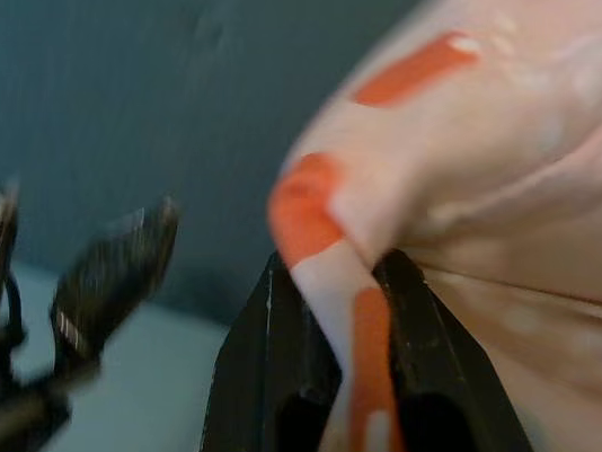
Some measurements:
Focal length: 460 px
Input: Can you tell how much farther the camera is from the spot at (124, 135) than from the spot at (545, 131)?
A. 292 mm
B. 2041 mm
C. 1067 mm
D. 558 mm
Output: A
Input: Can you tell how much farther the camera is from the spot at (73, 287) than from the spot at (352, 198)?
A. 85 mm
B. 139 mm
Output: A
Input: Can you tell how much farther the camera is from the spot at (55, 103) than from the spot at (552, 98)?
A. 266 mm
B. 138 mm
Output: A
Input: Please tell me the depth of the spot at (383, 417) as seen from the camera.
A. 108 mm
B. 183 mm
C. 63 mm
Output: C
